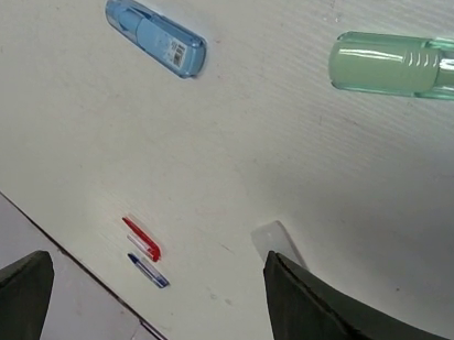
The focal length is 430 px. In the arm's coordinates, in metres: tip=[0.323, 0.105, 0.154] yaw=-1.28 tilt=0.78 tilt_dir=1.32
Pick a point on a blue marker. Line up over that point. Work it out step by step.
Blue marker: at (160, 36)
Going straight down, the gripper lands at: (331, 149)
Offset right in the picture ~ -0.118 m
Offset up in the picture ~ 0.050 m
Picture right, in the arm's axes = (cos(yaw), sin(yaw)) = (cos(-1.28), sin(-1.28)) = (0.287, -0.958)
Picture up, in the arm's axes = (-sin(yaw), cos(yaw)) = (0.958, 0.287)
Move = offset right * picture right + offset up * picture up = -0.118 * (0.287, -0.958) + 0.050 * (0.958, 0.287) = (0.014, 0.127) m
New position = tip + move = (0.323, 0.105) + (0.014, 0.127) = (0.337, 0.232) m
Distance to move = sqrt(0.014**2 + 0.127**2) = 0.128 m
Lined up before the move (within 0.02 m)? 0.128 >= 0.02, so no
